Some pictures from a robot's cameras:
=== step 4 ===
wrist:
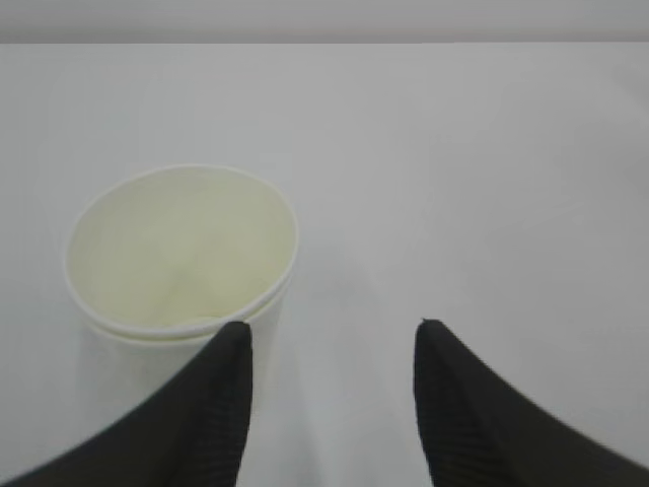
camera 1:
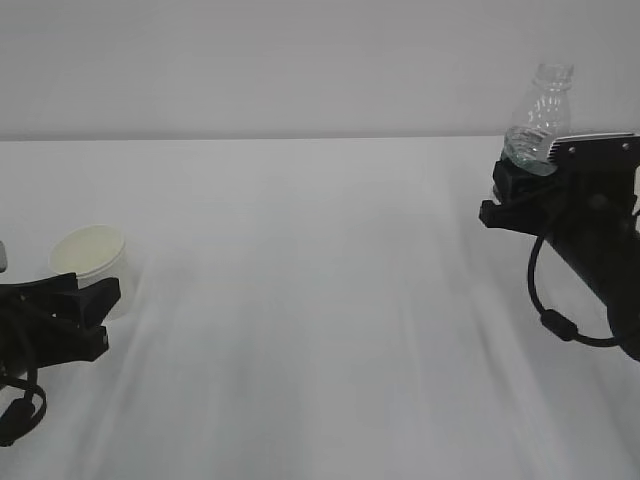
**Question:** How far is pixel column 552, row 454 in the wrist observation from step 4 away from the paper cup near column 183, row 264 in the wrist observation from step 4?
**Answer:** Approx. 16.0cm

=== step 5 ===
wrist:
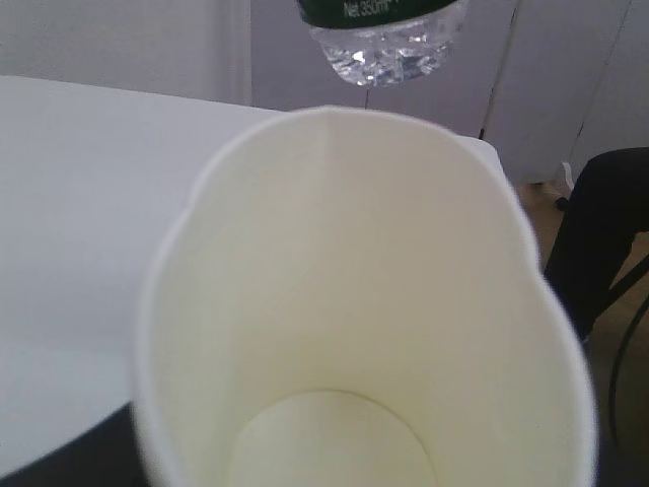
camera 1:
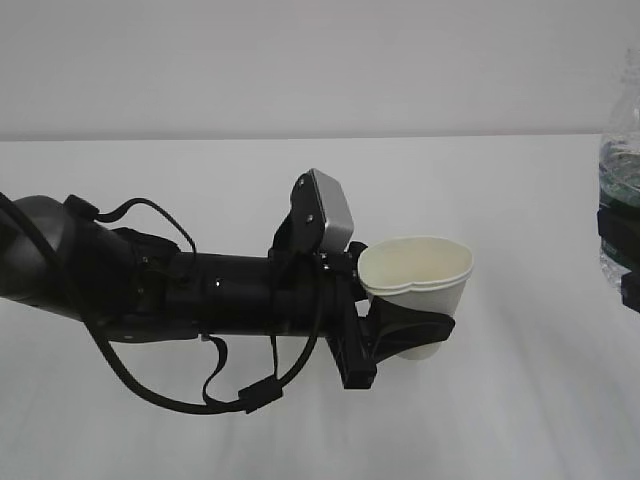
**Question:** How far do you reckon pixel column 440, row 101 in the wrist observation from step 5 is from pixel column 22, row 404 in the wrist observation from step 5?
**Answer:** Approx. 159.5cm

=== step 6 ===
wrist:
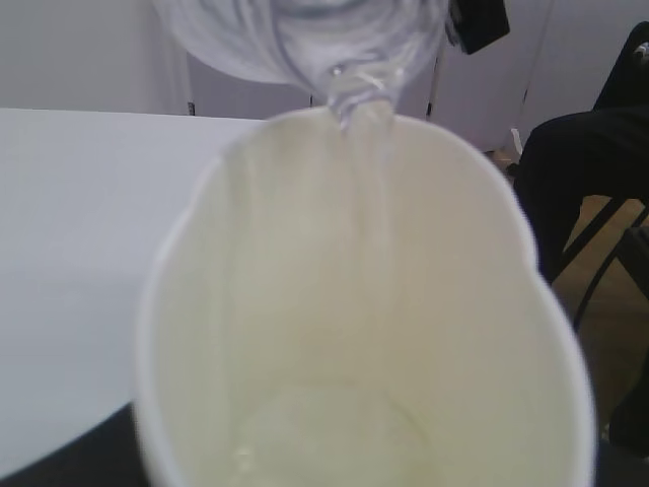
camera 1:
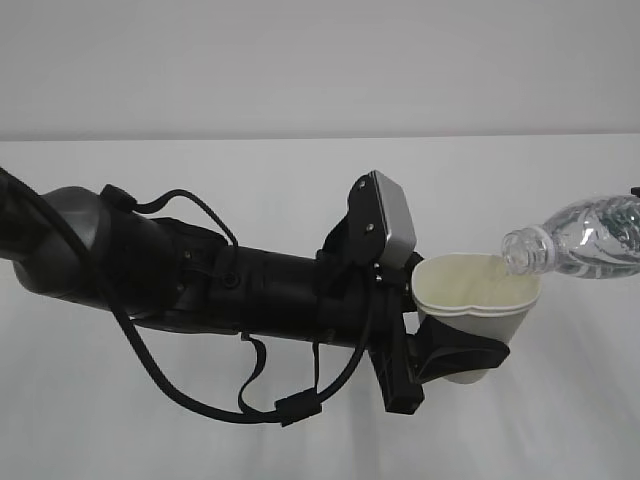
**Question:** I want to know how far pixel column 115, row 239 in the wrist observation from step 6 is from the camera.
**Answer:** Approx. 35.2cm

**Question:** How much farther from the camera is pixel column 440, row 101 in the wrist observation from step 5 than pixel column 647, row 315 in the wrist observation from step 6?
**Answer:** 28.0cm

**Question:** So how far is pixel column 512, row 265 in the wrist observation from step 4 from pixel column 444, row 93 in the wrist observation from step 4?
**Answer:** Approx. 20.4cm

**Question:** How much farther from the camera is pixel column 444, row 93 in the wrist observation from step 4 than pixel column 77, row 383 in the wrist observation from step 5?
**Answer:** 18.6cm

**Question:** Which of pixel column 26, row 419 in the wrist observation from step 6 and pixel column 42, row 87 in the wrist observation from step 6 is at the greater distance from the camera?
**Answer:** Pixel column 42, row 87 in the wrist observation from step 6

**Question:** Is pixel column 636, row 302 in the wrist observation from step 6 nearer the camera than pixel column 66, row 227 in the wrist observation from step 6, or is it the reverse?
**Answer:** Pixel column 66, row 227 in the wrist observation from step 6

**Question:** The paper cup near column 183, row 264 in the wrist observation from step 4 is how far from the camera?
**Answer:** Approx. 20.1cm

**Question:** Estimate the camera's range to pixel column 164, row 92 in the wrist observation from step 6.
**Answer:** Approx. 134.4cm

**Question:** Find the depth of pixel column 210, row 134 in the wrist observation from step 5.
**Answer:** Approx. 49.2cm

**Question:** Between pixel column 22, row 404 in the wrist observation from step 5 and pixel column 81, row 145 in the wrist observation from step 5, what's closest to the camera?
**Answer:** Pixel column 22, row 404 in the wrist observation from step 5

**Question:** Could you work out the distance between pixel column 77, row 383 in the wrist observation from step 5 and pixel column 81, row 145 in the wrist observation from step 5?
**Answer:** Approx. 27.5cm

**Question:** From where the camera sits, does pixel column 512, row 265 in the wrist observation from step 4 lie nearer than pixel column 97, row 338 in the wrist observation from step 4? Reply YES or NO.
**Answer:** NO

